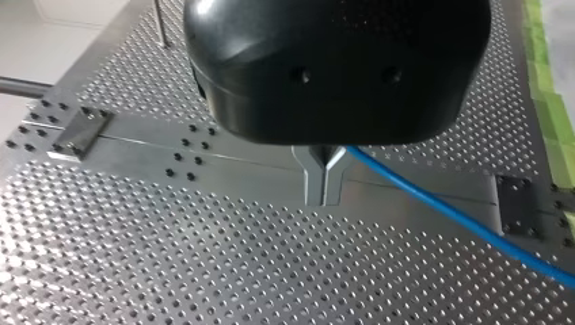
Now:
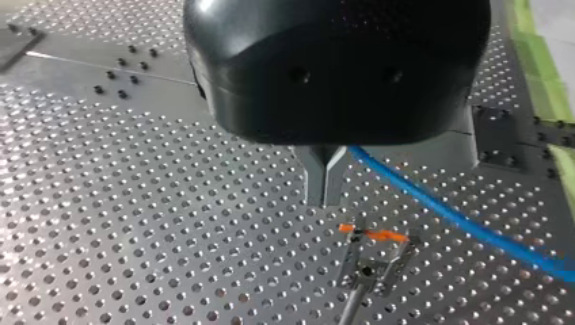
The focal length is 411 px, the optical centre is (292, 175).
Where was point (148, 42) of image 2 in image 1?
[205, 120]
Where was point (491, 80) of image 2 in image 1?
[513, 146]
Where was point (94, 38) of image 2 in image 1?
[157, 117]
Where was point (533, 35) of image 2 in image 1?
[551, 94]
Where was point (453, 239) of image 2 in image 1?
[484, 311]
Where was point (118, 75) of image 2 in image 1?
[184, 156]
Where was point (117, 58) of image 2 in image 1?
[181, 139]
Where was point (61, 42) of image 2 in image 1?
[129, 123]
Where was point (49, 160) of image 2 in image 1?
[138, 245]
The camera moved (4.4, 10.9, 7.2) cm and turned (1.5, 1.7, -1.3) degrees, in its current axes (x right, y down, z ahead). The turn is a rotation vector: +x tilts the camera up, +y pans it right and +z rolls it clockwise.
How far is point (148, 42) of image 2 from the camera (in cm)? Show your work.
In image 1: (205, 120)
Lens distortion: small
With the camera's turn undone = (205, 120) rotated by (-1.5, -1.7, 1.3) degrees = (194, 128)
Shift in y = 128 − 42 = 86 px
Pixels from centre = 128 − 175 = -47 px
Depth = (focal length × move down − pixels from centre × move ahead) ÷ shift = (411 × 10.9 − (-47) × 7.2) ÷ 86 = (4479.9 − (-338.4)) ÷ 86 = 4818.3 ÷ 86 = 56.0 cm
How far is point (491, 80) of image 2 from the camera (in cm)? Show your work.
In image 1: (513, 146)
Lens distortion: small
With the camera's turn undone = (513, 146) rotated by (-1.5, -1.7, 1.3) degrees = (498, 162)
Shift in y = 162 − 80 = 82 px
Pixels from centre = 162 − 175 = -13 px
Depth = (focal length × move down − pixels from centre × move ahead) ÷ shift = (411 × 10.9 − (-13) × 7.2) ÷ 82 = (4479.9 − (-93.6)) ÷ 82 = 4573.5 ÷ 82 = 55.8 cm
